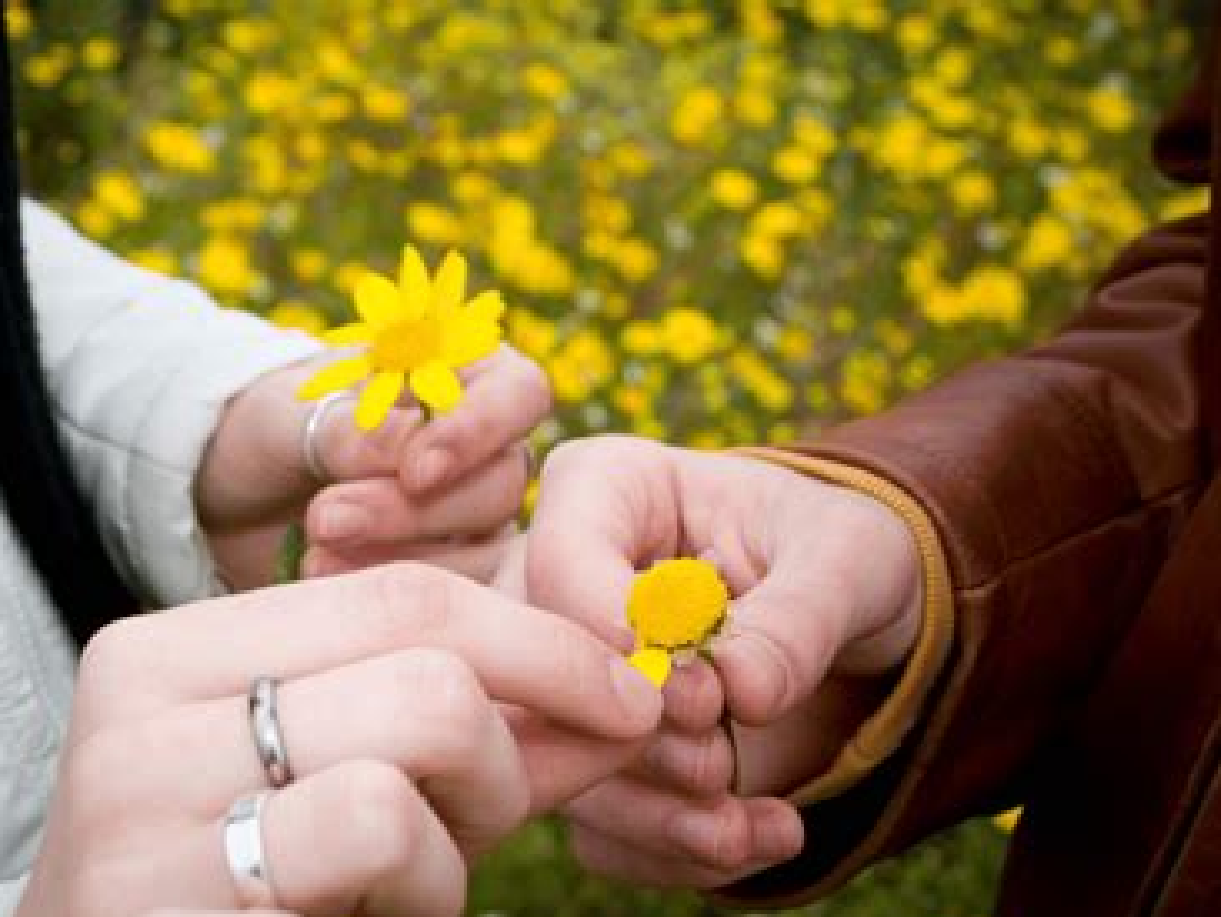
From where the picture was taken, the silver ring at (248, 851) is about 42.4 cm away.
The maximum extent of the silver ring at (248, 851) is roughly 2.0 cm.
